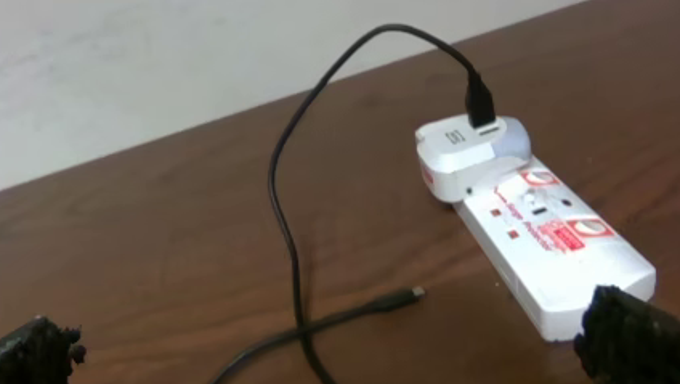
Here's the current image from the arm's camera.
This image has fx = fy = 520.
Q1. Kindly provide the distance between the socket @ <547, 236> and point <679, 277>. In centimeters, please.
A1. Approximately 6.8 cm.

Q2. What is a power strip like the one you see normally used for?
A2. It is used to plug several electrical devices into one power supply.

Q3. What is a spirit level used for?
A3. It is used to check whether a surface is perfectly horizontal or vertical.

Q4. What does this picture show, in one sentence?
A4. It shows a white power strip on a brown wooden surface, with an adapter and a black cable plugged in.

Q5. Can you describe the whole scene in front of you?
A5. A white power strip with red markings lies on a brown wooden surface, with a white adapter plugged into one end. A black cable runs from the adapter and curves across the surface, and its other connector lies loose. A pale area fills the upper left, and my dark gripper fingers show at the lower corners.

